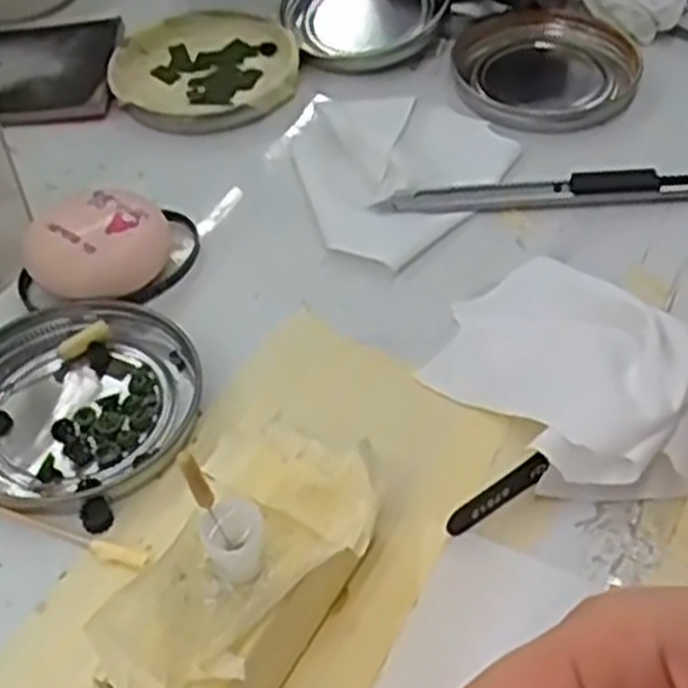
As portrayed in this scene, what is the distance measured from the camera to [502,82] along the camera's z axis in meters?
0.435

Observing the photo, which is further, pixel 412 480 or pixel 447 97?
pixel 447 97

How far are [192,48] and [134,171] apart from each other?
8.7 centimetres

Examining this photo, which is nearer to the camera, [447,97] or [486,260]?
[486,260]

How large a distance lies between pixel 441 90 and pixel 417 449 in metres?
0.187

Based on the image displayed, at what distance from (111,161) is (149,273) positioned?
0.270ft

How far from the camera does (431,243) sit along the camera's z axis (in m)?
0.346

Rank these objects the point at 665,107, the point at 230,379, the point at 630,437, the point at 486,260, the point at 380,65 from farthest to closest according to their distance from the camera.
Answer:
the point at 380,65 → the point at 665,107 → the point at 486,260 → the point at 230,379 → the point at 630,437

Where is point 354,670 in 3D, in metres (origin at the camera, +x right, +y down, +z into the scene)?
(0.003, 0.084, 0.239)

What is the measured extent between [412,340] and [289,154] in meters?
0.104

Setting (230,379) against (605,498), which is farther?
(230,379)

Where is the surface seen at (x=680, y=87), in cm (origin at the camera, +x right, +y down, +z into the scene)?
(13.9, -10.6, 39.3)

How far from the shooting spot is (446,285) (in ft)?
1.091

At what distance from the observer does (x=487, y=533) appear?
0.263 meters

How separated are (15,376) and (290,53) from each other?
0.195 m

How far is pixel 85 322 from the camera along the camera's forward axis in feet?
1.078

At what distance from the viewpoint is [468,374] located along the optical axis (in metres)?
0.299

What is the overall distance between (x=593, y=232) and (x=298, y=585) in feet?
0.607

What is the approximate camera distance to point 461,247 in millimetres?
346

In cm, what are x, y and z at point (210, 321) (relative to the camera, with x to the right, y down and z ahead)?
(-4.5, -0.8, 32.4)

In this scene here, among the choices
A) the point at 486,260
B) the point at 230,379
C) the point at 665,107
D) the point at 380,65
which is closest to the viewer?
the point at 230,379

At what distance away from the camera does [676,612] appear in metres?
0.172

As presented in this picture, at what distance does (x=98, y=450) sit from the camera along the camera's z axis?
29.2 cm
